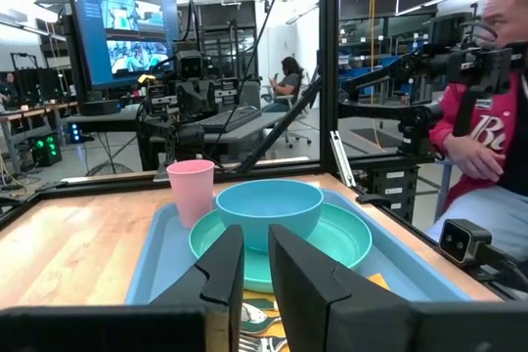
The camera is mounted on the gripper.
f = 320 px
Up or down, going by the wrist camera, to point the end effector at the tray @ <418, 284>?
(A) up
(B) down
B
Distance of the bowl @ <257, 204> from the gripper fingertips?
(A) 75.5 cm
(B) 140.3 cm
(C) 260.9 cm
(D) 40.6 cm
D
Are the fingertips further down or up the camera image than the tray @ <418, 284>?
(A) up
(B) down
A
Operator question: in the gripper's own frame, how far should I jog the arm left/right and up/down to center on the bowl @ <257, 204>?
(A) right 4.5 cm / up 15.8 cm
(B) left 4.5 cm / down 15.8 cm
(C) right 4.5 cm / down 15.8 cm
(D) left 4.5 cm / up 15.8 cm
C
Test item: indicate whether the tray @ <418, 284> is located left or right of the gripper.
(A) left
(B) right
B
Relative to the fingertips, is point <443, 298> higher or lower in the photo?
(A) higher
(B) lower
B
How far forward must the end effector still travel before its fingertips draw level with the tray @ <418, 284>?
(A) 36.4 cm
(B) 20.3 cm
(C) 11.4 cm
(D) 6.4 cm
B
